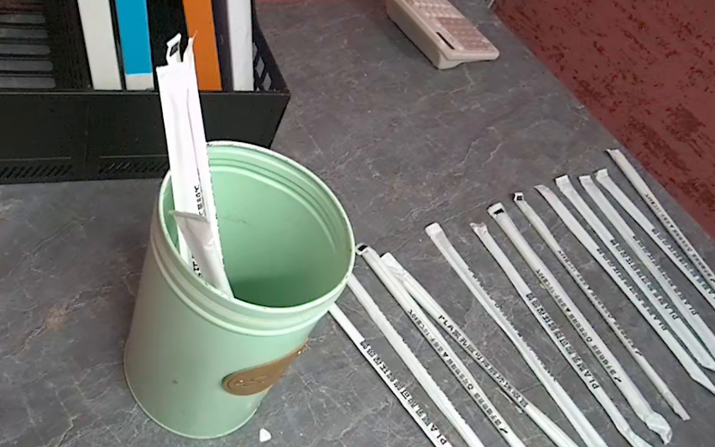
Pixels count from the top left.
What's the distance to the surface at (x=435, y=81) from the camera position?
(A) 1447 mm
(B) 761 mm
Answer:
B
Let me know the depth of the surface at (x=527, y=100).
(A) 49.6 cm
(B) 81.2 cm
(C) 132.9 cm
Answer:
B
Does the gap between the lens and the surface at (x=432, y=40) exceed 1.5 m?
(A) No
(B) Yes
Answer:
A
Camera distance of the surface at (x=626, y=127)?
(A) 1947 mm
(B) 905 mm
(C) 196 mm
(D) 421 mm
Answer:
B
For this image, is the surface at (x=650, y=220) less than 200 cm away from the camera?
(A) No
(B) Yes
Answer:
B
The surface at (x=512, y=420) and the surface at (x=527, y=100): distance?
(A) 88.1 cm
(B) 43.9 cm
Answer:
B
